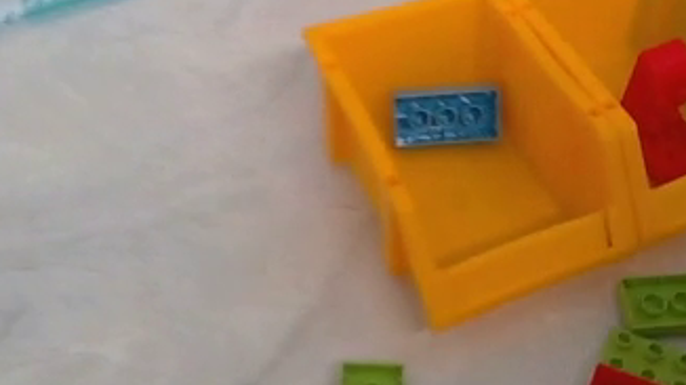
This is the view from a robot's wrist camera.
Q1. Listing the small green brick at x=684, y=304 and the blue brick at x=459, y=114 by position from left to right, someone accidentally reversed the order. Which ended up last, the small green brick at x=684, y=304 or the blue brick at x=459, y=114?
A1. the blue brick

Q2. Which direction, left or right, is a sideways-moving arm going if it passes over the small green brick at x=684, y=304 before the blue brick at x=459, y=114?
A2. left

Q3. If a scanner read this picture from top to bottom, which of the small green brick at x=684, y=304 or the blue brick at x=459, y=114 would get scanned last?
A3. the small green brick

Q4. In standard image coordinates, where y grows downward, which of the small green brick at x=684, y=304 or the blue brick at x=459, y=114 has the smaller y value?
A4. the blue brick

